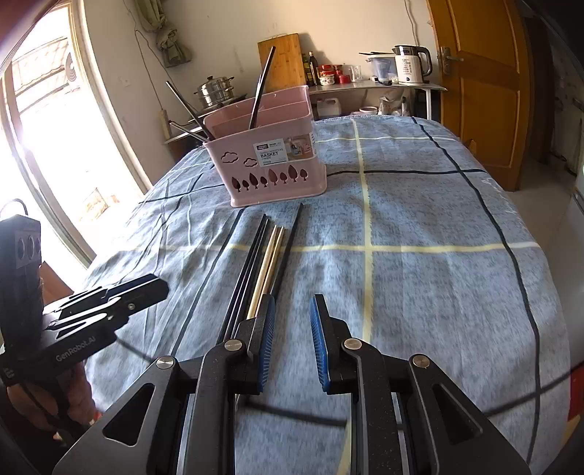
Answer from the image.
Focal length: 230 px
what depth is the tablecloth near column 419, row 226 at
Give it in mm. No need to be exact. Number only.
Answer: 210
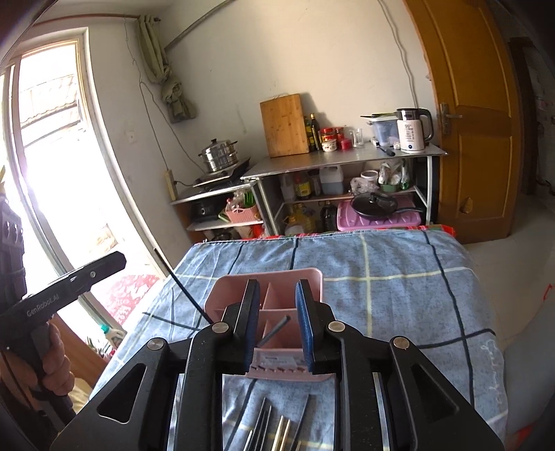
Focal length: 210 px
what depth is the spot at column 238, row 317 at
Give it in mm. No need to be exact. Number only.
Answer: 88
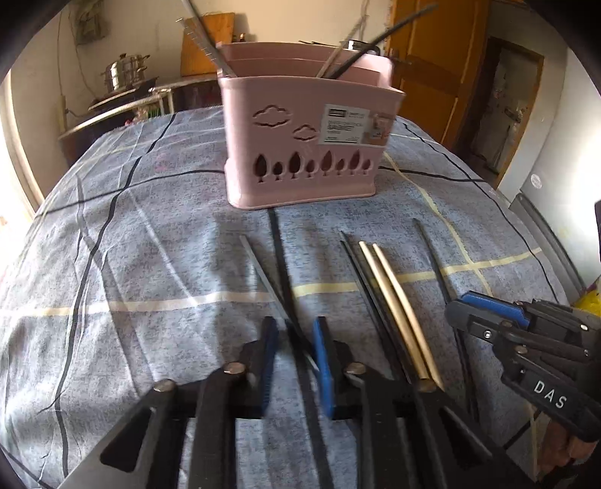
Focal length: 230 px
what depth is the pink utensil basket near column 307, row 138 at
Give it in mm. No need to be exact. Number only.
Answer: 168
